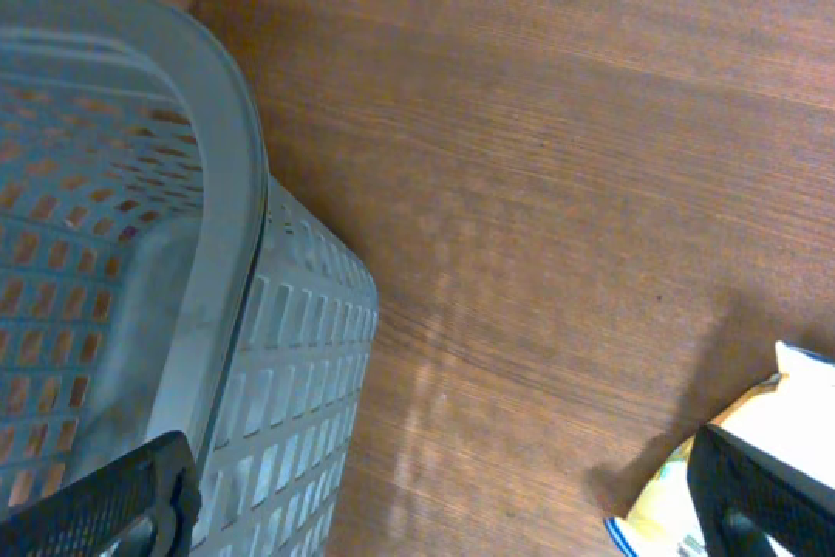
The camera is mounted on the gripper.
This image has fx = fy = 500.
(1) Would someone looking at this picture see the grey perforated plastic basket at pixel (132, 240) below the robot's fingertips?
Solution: no
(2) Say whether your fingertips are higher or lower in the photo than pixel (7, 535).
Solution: higher
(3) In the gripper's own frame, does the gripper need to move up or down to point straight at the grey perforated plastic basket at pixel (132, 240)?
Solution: down
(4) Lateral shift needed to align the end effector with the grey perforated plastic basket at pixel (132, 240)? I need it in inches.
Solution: left by 10.8 inches
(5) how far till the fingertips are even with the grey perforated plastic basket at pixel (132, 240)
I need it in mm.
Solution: approximately 335 millimetres
